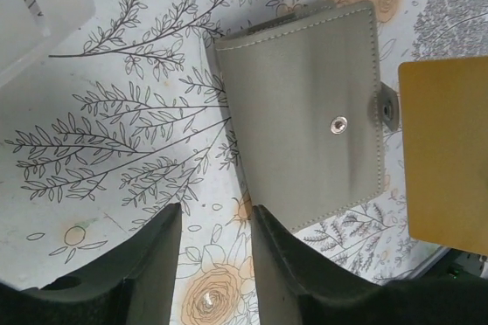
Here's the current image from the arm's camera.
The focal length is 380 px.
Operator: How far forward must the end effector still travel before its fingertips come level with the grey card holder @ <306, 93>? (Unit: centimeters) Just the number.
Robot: 5.0
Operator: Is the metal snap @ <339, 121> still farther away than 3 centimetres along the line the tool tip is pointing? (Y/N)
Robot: Y.
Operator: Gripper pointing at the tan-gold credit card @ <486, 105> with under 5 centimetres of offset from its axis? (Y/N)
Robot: N.
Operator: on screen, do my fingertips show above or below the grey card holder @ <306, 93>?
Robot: Below.
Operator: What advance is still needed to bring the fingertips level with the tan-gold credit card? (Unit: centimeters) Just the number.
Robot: 2.0
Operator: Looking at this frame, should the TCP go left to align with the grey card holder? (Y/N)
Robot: N.
